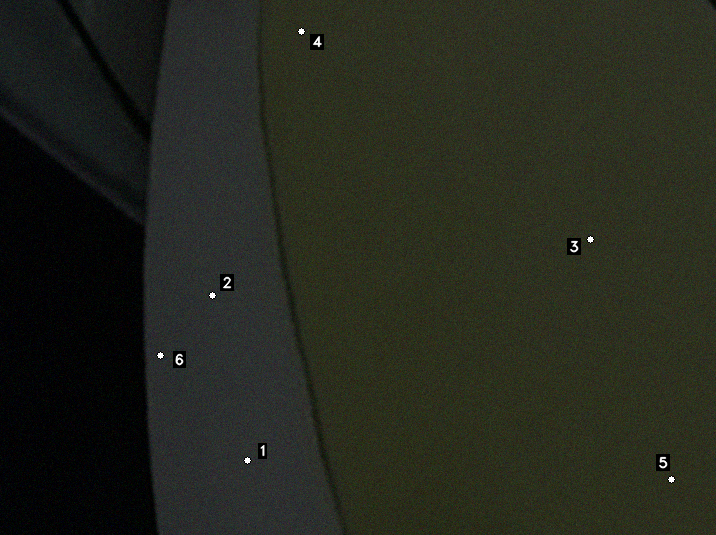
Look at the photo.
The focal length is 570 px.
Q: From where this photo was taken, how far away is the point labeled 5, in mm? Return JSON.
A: {"result_mm": 137}
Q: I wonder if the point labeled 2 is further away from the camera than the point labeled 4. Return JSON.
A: {"result": false}
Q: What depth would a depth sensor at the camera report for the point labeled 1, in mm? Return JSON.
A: {"result_mm": 150}
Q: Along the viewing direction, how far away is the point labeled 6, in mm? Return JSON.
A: {"result_mm": 167}
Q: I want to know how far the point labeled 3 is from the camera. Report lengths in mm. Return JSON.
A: {"result_mm": 178}
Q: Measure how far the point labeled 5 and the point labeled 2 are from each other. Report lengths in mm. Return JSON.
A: {"result_mm": 149}
